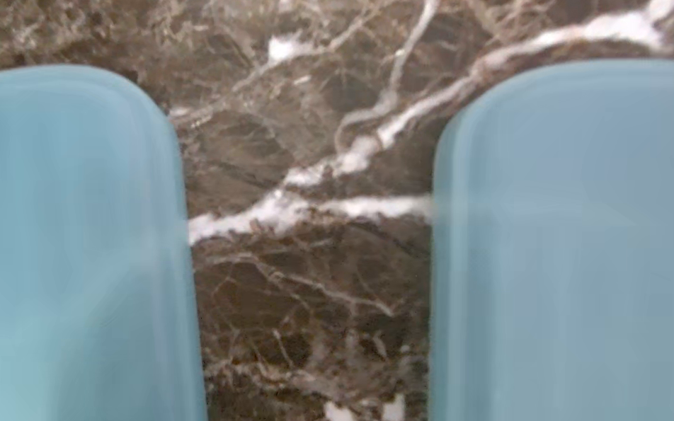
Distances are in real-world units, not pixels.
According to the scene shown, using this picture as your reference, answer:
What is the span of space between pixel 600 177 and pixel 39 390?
0.15m

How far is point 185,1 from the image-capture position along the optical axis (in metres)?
0.12

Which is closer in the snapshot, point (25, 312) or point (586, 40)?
point (25, 312)

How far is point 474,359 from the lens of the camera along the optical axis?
0.436ft

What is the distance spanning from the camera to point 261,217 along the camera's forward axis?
127 mm

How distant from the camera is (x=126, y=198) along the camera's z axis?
0.380 feet

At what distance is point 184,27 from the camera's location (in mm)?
125

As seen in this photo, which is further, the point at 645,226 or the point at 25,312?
the point at 645,226

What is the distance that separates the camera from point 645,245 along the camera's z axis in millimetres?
139

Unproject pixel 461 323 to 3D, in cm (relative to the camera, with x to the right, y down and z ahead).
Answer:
(3.0, 2.8, 13.3)

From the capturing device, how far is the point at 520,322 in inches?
5.29

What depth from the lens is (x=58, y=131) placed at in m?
0.11

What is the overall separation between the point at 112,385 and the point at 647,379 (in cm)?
13.6

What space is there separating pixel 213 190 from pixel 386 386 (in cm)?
6.7

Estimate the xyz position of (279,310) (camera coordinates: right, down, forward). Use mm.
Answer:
(-16, 25, 127)

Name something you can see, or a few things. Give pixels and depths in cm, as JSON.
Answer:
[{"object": "light blue pencil case", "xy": [40, 346], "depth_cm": 11.1}]
